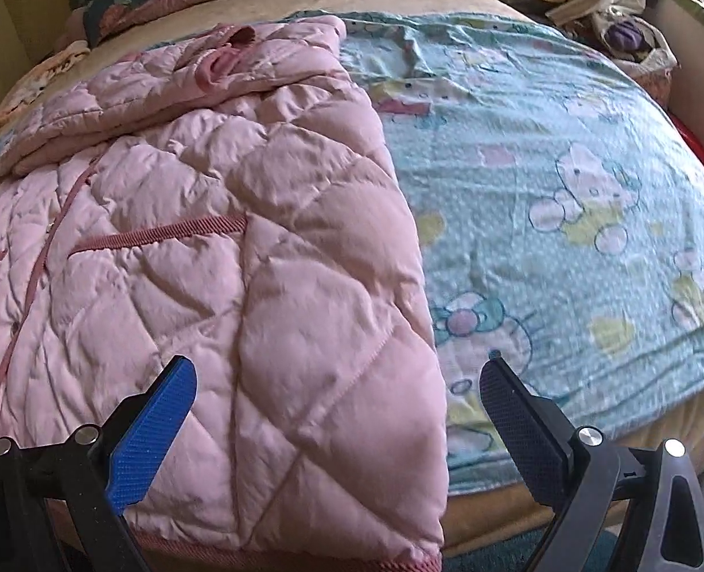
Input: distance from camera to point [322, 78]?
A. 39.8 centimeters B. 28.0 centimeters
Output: B
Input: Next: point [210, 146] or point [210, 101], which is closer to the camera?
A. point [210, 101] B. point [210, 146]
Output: B
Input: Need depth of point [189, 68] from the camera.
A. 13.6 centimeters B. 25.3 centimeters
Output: B
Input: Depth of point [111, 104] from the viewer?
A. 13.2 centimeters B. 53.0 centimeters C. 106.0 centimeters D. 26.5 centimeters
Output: D
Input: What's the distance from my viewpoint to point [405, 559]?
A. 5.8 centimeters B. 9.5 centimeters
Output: B
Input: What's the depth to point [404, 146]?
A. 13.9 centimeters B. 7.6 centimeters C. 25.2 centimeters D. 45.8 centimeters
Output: C
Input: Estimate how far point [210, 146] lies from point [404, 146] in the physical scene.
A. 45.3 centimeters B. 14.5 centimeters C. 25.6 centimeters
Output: B
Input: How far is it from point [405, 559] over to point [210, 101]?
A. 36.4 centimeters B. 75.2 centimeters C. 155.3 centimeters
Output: A
